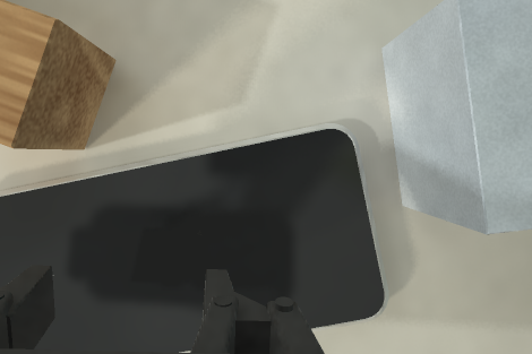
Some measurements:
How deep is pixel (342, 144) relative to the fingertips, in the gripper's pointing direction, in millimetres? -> Approx. 26 millimetres.
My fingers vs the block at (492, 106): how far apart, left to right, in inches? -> Right: 3.5 inches.
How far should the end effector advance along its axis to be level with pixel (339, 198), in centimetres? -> Approx. 2.3 centimetres.
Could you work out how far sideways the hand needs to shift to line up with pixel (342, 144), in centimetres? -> Right: 6.9 centimetres.
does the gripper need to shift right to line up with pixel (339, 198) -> Yes.
